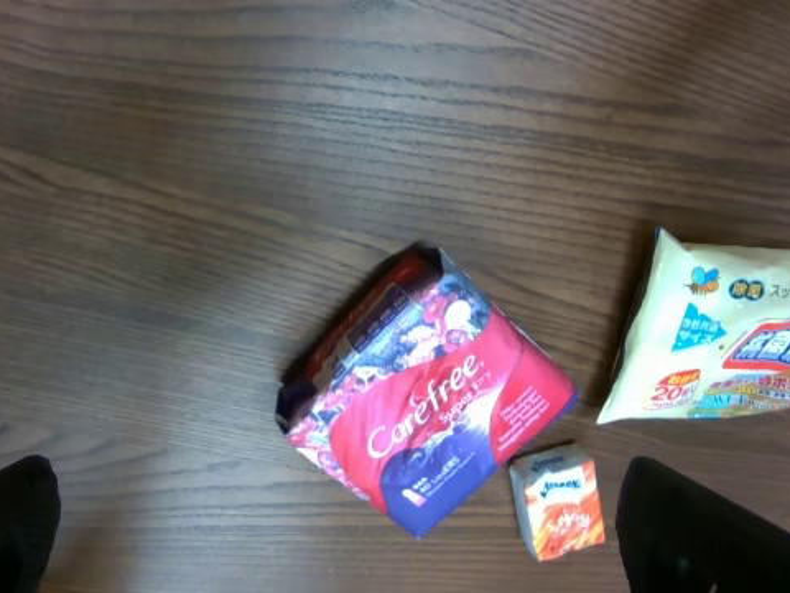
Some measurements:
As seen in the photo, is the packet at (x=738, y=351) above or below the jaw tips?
above
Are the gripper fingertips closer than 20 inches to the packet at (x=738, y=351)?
yes
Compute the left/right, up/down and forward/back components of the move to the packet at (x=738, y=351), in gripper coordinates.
right 9.8 inches; down 3.8 inches; forward 8.0 inches
